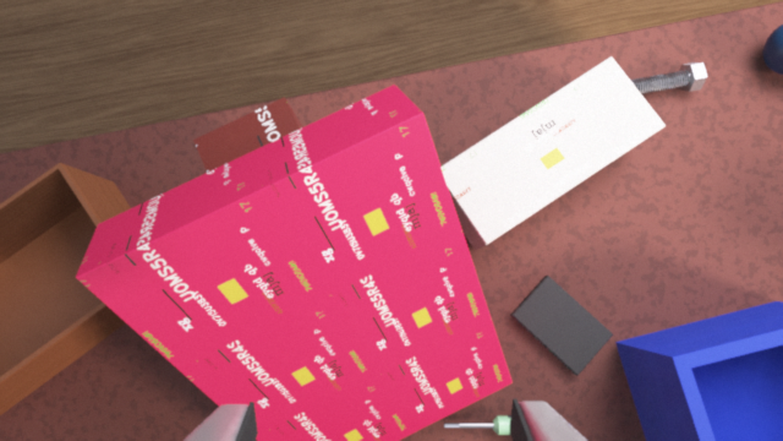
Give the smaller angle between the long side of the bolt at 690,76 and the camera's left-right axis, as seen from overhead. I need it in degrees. 10 degrees
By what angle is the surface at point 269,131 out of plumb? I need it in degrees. 90 degrees
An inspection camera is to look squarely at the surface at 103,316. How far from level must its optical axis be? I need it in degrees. 1 degree
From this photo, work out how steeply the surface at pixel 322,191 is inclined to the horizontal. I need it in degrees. 44 degrees
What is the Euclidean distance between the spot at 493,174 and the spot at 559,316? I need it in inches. 4 inches
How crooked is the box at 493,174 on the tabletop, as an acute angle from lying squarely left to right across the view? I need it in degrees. 33 degrees
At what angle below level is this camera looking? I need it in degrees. 82 degrees
